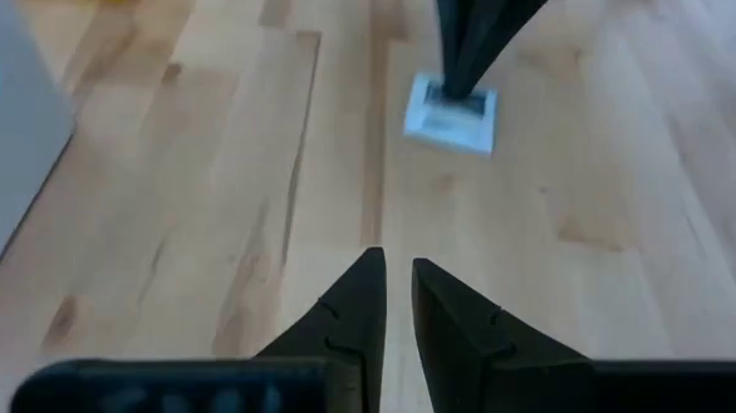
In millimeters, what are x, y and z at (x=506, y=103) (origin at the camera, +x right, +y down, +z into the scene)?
(85, -64, 252)

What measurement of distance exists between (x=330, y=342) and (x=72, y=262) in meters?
0.162

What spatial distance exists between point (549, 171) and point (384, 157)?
92 mm

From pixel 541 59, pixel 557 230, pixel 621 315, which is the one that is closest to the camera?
pixel 621 315

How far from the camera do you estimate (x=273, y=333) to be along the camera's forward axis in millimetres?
165

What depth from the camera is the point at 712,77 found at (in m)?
0.288

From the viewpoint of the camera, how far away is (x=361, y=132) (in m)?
0.226

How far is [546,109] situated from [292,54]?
0.163 metres

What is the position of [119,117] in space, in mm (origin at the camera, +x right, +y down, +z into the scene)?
(-133, -48, 213)

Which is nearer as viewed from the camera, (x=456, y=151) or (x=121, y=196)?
(x=121, y=196)

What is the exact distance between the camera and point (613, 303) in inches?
7.45

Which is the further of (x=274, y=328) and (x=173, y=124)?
(x=173, y=124)

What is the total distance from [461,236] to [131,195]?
0.523 feet

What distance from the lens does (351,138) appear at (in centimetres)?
22.3

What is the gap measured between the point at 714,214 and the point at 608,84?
0.102m

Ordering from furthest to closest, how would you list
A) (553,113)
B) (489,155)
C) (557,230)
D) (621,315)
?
(553,113), (489,155), (557,230), (621,315)

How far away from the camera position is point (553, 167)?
0.750 ft

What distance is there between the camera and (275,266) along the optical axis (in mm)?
180

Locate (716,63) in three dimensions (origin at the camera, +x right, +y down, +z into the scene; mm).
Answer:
(253, -104, 297)

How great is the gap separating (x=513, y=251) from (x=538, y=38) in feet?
0.581

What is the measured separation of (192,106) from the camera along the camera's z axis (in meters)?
0.223

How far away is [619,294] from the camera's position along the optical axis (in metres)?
0.192

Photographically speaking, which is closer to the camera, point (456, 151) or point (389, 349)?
point (389, 349)
